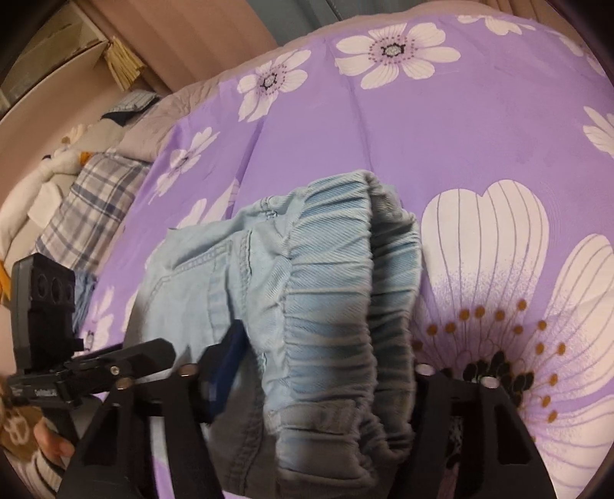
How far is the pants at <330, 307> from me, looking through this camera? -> 7.6cm from the camera.
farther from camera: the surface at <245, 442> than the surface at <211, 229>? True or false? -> False
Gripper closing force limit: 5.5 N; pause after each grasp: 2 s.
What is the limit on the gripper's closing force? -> 5.5 N
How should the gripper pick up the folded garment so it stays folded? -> Grip through all the layers together and lift it slowly, keeping it level.
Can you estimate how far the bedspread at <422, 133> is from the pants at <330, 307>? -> They're about 18.2cm apart.
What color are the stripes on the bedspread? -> It has flowers, not stripes.
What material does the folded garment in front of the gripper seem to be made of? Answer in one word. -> Denim
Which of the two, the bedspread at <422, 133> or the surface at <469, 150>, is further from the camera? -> The bedspread at <422, 133> is farther.
